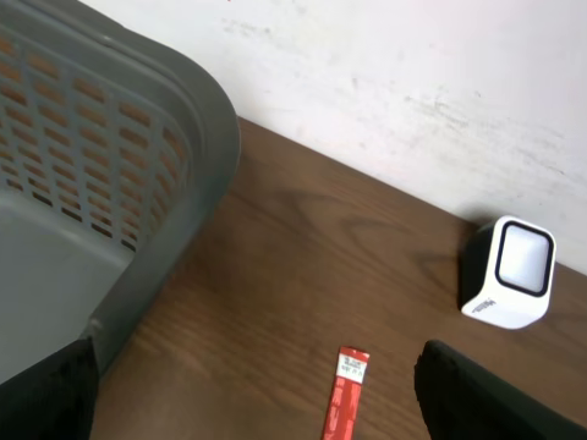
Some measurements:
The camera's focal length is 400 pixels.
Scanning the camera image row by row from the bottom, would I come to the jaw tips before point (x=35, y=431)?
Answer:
No.
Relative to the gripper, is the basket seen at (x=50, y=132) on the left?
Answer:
Yes.
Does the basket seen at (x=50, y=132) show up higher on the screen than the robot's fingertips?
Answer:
Yes.
